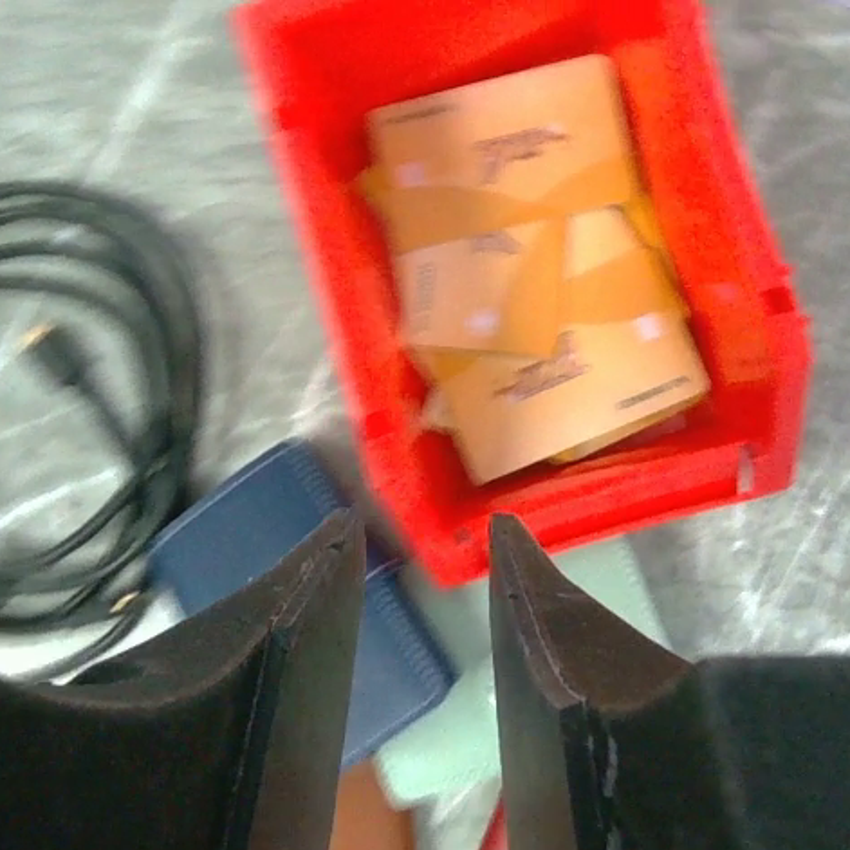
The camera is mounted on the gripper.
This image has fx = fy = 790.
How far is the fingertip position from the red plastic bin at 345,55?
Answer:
Roughly 165 millimetres.
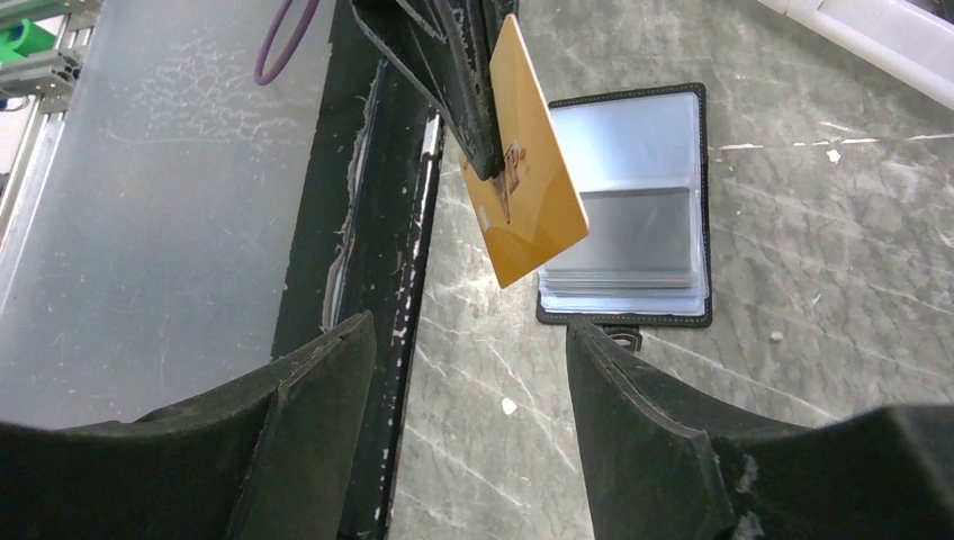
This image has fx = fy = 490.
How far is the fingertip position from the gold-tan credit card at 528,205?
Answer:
Roughly 43 millimetres.
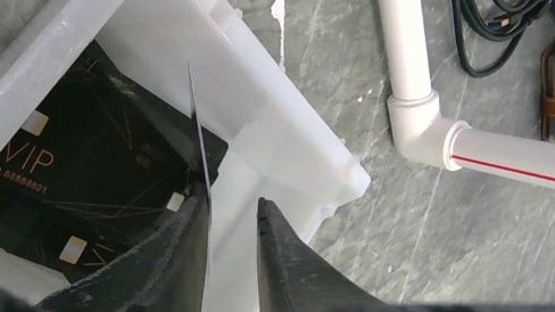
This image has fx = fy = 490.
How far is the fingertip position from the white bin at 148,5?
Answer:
Roughly 70 millimetres.
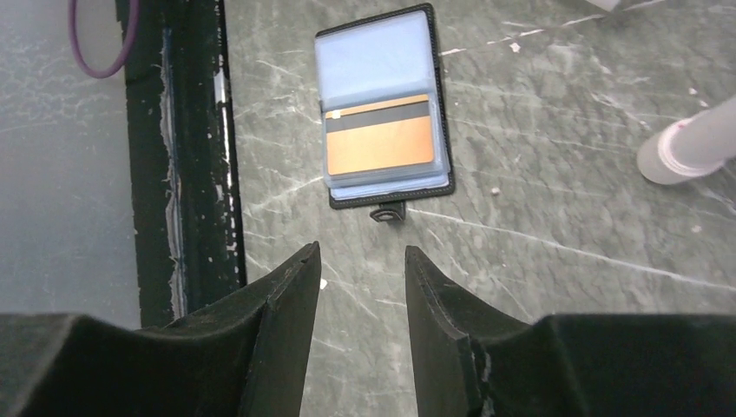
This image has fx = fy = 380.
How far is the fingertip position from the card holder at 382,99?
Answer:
Roughly 183 millimetres.
